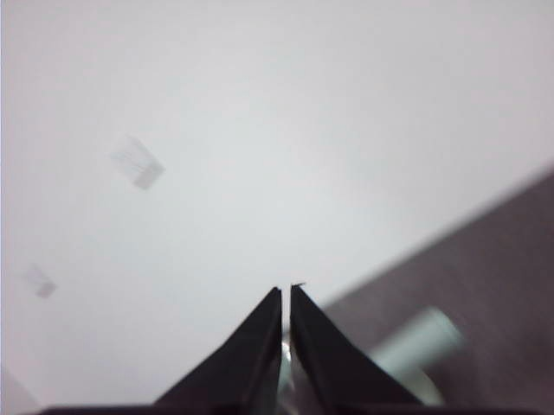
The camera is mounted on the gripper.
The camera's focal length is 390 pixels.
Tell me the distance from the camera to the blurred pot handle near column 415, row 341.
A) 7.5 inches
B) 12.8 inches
B
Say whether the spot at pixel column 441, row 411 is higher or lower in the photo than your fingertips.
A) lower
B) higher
A
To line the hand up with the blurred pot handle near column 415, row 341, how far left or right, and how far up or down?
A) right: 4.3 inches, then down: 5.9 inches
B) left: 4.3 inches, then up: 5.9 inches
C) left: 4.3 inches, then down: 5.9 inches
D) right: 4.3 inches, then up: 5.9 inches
A
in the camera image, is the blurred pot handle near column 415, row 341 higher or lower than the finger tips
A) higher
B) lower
B
